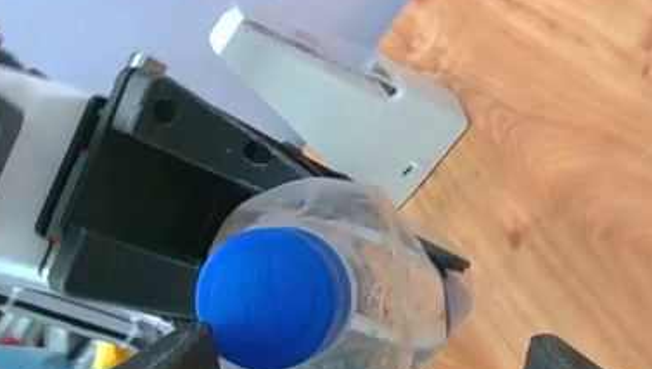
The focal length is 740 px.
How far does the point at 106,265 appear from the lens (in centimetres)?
23.5

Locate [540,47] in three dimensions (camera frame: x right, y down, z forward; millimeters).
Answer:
(168, -106, 577)

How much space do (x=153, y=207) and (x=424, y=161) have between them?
39.2cm

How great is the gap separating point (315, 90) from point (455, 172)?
0.423 ft

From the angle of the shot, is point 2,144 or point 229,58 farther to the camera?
point 229,58

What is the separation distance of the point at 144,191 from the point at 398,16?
576 mm

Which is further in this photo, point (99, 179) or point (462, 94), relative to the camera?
point (462, 94)

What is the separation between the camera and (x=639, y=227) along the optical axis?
1.419ft

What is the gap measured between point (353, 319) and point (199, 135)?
0.10m

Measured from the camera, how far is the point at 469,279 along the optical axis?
530mm

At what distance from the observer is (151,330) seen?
842mm

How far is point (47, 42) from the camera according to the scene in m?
0.74

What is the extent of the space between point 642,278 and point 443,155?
234mm

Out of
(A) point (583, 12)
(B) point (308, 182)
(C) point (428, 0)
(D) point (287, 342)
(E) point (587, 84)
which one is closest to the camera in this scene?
(D) point (287, 342)

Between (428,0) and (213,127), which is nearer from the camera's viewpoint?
(213,127)

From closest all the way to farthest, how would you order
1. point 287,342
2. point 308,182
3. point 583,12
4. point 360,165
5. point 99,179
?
point 287,342 → point 308,182 → point 99,179 → point 583,12 → point 360,165

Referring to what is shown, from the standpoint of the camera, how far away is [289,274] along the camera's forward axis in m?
0.15

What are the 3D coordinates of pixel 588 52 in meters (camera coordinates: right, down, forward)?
(0.191, -0.095, 0.532)

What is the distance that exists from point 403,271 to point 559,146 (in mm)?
351

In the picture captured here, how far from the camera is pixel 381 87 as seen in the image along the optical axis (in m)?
0.60

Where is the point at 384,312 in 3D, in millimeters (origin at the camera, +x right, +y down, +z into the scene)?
(15, 32, 183)

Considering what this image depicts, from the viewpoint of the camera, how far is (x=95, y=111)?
0.25 m

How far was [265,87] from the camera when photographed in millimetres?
571
